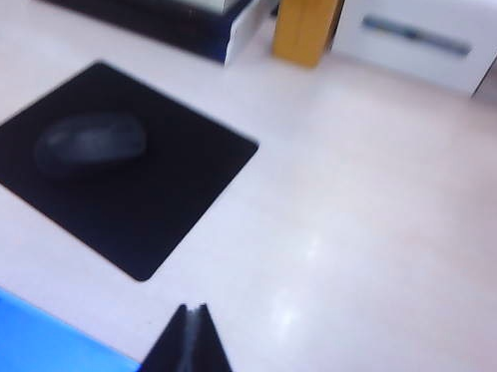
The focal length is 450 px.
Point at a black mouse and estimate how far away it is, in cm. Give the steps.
Pixel: (85, 145)
Edge pixels: (34, 156), (145, 131)
Size in pixels = √((145 - 34)² + (156 - 131)²) = 114 px
Physical size ≈ 9.8 cm
Depth = focal length × physical size / size in pixels = 450 × 9.8 / 114 = 38.7 cm
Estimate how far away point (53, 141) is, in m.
0.394
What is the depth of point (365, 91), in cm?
52.6
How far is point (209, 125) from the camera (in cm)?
46.8
